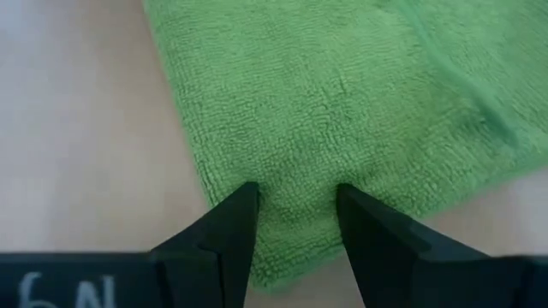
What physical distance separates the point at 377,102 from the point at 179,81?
9.0 cm

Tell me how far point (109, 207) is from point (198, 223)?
0.060m

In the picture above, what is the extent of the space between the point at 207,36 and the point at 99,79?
0.174 feet

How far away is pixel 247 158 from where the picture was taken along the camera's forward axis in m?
0.115

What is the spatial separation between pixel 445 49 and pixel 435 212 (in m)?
0.082

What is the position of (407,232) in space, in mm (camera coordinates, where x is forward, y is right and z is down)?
(67, 33, 19)

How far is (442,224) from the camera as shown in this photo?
4.37 inches

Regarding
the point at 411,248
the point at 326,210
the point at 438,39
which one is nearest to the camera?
the point at 411,248

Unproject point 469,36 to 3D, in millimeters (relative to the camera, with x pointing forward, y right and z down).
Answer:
(139, 100, -60)

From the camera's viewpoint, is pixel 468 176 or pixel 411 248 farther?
pixel 468 176

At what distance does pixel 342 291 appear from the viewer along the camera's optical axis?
104 mm

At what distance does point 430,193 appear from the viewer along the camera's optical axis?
112mm

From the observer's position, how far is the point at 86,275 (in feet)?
0.119

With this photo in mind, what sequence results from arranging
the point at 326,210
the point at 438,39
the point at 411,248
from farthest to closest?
the point at 438,39
the point at 326,210
the point at 411,248

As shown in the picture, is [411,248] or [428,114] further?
[428,114]

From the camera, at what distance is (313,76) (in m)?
0.128

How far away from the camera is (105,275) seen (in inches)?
1.43

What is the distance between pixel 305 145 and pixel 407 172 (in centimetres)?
4.4

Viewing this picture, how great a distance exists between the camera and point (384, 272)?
77 millimetres

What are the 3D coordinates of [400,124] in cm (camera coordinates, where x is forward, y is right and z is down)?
(12.3, 5.6, -1.3)

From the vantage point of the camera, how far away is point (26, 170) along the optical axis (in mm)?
114
